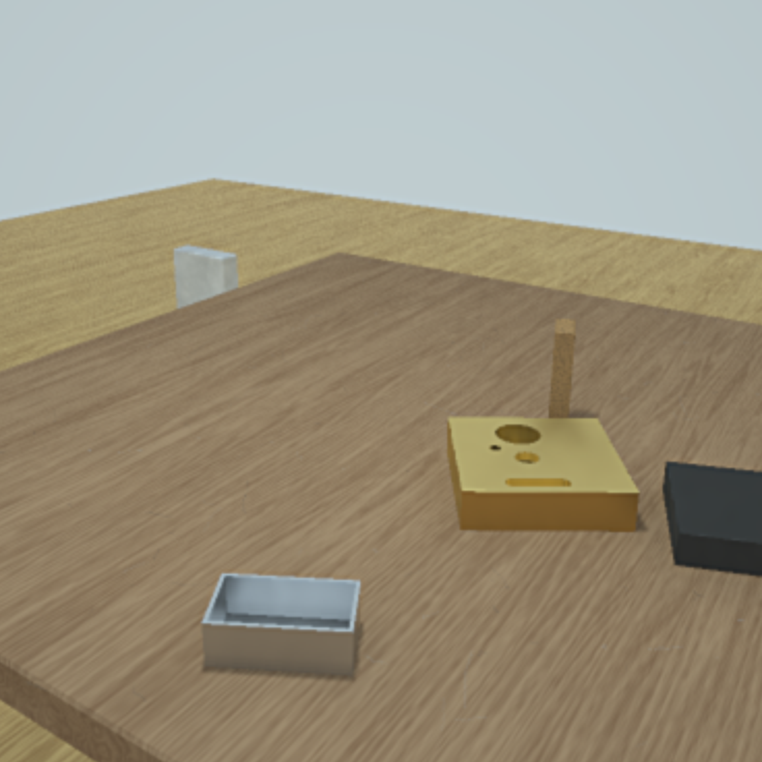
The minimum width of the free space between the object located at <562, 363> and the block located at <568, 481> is 1.6 centimeters.
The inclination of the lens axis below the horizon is 22°.
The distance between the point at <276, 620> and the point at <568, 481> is 20.7 centimeters.
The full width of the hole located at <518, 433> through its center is 3.2 centimeters.
